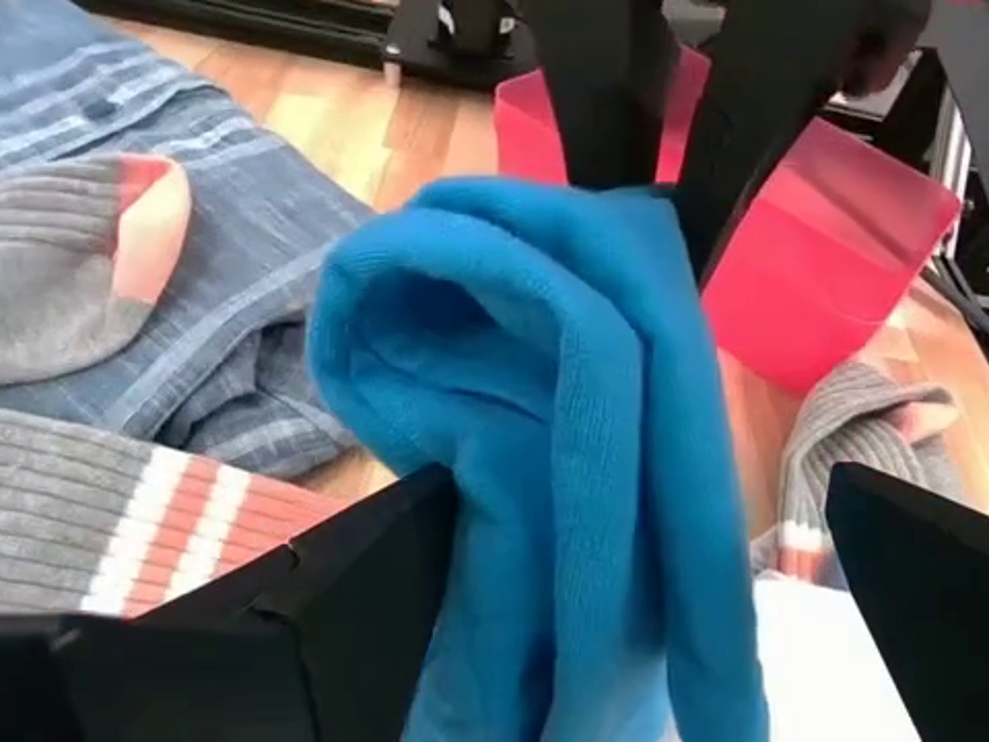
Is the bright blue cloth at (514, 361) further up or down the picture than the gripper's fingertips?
up

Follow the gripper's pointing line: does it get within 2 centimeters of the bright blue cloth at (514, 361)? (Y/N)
N

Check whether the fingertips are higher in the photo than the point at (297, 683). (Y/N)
Y

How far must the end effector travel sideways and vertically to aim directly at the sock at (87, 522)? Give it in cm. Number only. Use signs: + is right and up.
-17, -6

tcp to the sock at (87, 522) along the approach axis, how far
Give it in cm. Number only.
9

